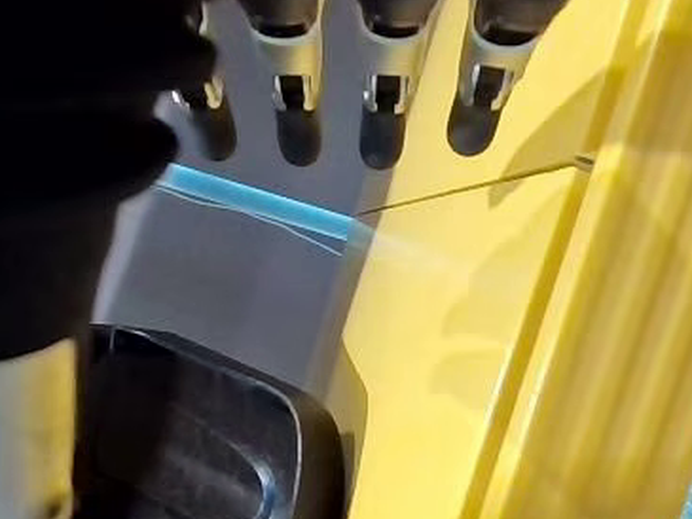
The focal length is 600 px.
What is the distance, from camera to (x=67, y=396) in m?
0.092

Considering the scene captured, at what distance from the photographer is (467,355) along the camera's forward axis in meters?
0.174

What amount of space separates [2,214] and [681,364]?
0.148m

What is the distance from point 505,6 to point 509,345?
92mm

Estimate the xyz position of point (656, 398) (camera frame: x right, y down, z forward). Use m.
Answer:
(0.076, 0.034, 0.149)

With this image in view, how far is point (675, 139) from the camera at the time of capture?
143mm

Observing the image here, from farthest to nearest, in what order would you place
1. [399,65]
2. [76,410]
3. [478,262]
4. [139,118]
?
[478,262] → [399,65] → [76,410] → [139,118]

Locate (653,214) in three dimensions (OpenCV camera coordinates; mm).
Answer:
(71, -10, 145)

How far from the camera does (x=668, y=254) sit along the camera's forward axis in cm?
14.6

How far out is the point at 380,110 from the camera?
0.157m

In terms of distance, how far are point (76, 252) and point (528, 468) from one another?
120 millimetres

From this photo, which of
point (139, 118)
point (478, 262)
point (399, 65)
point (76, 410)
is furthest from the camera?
point (478, 262)

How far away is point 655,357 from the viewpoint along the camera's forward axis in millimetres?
148

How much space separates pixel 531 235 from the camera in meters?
0.164

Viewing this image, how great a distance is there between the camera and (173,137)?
79 millimetres

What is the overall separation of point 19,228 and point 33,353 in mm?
25

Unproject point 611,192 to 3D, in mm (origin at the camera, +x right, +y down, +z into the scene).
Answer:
(61, -15, 143)

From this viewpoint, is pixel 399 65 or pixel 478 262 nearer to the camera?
pixel 399 65

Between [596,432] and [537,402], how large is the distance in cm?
1.7

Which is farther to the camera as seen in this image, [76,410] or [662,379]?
[662,379]

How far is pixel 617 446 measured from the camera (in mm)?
149

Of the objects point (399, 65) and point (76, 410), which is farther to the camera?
point (399, 65)
